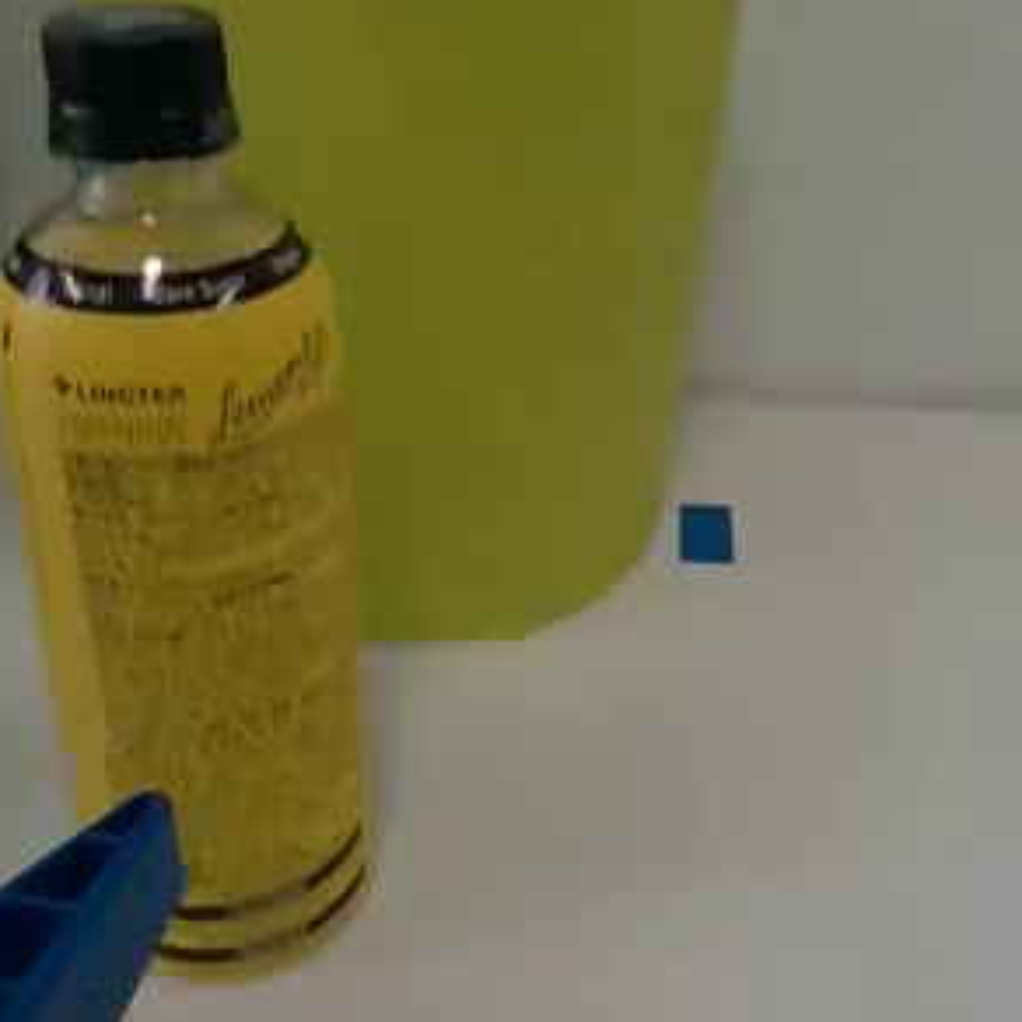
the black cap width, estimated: 1.2 in
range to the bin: 13.7 in
